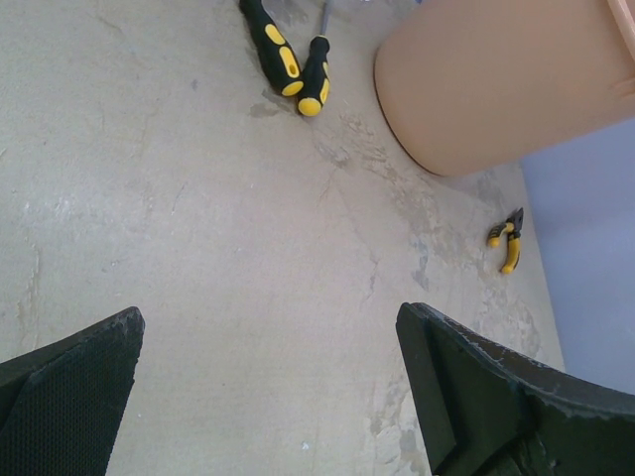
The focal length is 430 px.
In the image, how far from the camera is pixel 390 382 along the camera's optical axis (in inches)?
15.55

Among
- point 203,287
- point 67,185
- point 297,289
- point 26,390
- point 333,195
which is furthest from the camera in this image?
point 333,195

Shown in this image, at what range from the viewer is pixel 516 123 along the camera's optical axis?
0.441 meters

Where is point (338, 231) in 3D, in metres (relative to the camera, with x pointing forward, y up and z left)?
(0.402, 0.006, -0.019)

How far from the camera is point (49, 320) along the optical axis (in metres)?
0.225

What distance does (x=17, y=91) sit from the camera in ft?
0.801

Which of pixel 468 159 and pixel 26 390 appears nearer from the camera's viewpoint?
pixel 26 390

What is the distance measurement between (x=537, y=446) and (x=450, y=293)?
0.453 meters

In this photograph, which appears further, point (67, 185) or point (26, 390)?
point (67, 185)

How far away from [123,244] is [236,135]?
0.136 m

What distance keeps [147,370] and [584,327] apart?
2.317 ft

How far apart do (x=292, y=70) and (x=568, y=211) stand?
1.990 ft

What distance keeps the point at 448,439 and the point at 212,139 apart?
284mm

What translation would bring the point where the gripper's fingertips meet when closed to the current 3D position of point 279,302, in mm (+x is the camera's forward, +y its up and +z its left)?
(185, -26, 17)

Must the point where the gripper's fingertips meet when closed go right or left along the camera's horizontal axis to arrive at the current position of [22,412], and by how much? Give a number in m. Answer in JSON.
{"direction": "left", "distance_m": 0.041}

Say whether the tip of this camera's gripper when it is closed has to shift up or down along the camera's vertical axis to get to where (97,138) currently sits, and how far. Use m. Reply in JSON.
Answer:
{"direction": "up", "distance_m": 0.090}

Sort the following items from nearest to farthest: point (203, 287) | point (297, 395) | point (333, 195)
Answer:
point (203, 287), point (297, 395), point (333, 195)

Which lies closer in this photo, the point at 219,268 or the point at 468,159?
the point at 219,268

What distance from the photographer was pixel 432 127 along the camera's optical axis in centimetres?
47.9

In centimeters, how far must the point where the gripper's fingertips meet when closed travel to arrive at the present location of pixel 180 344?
15.1

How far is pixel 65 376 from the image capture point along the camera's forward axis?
9.2cm

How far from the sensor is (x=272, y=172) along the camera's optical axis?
1.201ft

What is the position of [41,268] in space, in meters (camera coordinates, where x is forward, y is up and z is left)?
(0.229, -0.017, 0.153)

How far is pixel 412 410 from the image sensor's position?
405mm

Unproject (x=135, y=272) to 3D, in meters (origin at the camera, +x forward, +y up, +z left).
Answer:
(0.263, -0.022, 0.115)

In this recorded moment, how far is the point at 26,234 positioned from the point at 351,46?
41.0 cm

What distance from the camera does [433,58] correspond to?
444 millimetres
